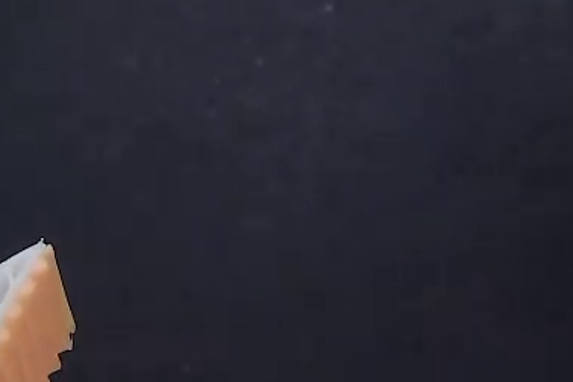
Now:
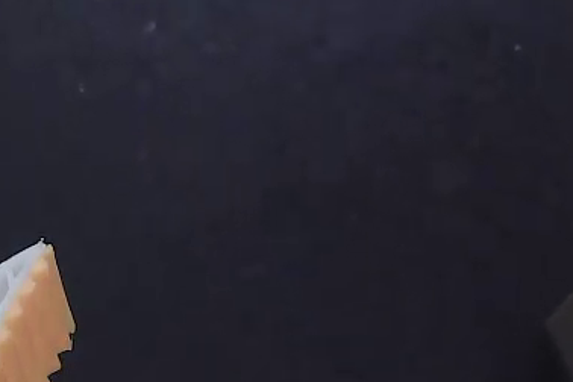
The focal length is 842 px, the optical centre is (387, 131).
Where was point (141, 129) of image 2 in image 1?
[319, 97]
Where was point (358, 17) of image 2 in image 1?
[520, 5]
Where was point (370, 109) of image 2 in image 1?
[533, 85]
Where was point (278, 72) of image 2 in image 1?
[449, 50]
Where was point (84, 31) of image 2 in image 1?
[261, 9]
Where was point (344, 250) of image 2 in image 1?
[511, 207]
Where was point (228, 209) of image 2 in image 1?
[402, 170]
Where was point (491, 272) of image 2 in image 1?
out of view
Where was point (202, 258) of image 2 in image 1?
[376, 213]
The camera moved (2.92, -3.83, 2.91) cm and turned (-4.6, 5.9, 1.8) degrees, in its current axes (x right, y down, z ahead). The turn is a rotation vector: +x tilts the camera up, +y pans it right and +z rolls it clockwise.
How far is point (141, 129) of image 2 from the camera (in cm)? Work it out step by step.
In image 1: (319, 97)
Lens distortion: too large to triangulate
Depth by eye ≈ 30.3 cm
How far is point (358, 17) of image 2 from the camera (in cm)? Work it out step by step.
In image 1: (520, 5)
Lens distortion: small
Corrected for the turn = (520, 5) rotated by (4.6, -5.9, -1.8) degrees = (428, -66)
Disparity in y = -66 - 17 = -83 px
Pixels from centre = -66 - 131 = -197 px
Depth = (focal length × move down - pixels from centre × move ahead) / disparity = (842 × (-3.83) - (-197) × 2.91) / (-83) = (-3224.86 - (-573.27)) / (-83) = -2651.59 / (-83) = 31.9 cm
